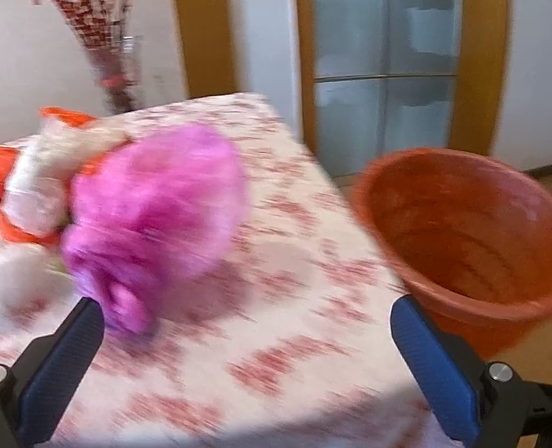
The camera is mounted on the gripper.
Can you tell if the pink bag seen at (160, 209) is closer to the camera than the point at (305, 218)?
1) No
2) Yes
2
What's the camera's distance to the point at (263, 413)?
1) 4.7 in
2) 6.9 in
2
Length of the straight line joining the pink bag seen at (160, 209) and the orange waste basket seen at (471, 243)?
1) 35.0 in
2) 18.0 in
2
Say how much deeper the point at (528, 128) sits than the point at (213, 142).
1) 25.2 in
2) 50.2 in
2
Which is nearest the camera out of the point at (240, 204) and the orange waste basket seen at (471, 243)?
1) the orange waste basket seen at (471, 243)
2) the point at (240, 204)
2
